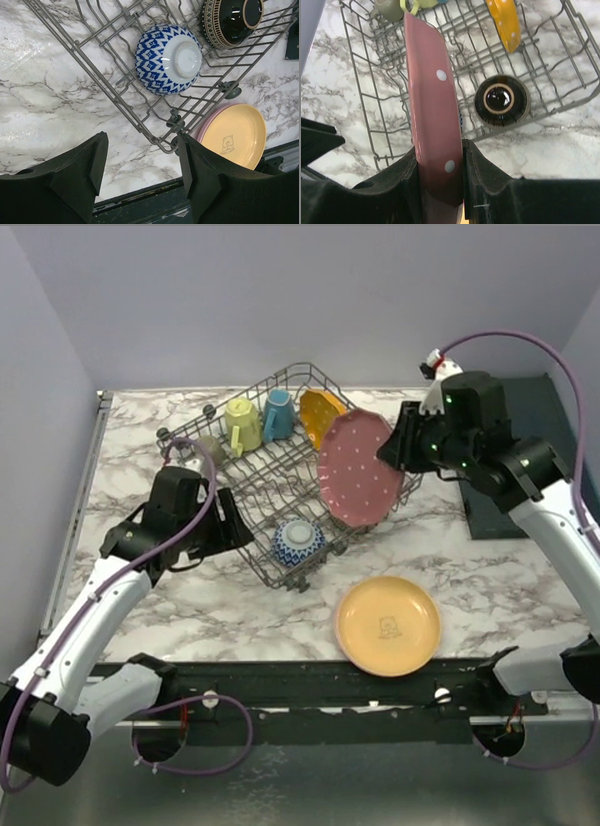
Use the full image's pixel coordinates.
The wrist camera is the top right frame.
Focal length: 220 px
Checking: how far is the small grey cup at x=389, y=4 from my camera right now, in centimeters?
50.4
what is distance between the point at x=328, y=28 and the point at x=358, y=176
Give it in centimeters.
44.3
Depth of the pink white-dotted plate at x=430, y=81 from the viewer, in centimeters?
11.6
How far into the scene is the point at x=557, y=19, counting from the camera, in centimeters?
42.7
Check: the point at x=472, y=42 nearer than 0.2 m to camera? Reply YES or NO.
NO
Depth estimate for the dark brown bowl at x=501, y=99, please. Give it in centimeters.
37.3
